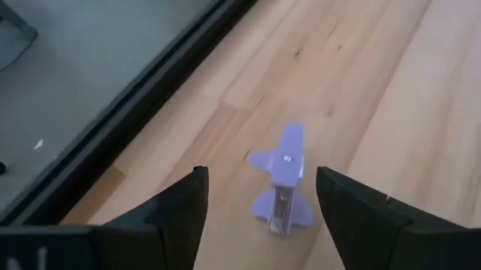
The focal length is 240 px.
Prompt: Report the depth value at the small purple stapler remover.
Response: about 4.7 in

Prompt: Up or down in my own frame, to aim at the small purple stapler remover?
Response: down

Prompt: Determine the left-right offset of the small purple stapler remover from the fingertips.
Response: right 0.4 in

